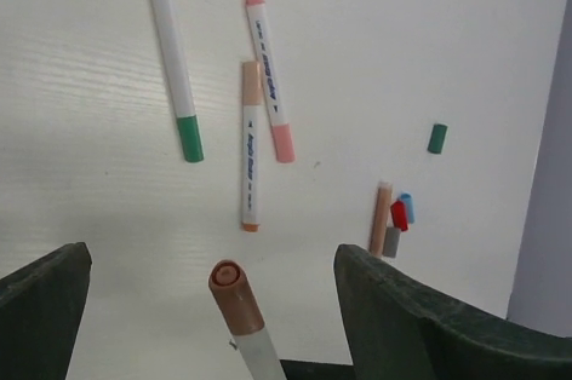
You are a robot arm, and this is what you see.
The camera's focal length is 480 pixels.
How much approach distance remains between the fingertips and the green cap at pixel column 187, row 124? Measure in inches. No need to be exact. 6
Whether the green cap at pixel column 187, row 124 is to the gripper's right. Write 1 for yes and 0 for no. 0
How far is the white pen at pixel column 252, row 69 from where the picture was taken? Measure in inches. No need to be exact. 13
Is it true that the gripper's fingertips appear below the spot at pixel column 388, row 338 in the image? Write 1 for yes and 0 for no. 0
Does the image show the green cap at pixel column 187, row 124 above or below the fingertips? above
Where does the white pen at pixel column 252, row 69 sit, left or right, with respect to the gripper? right
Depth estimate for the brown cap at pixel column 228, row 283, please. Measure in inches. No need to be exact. 6
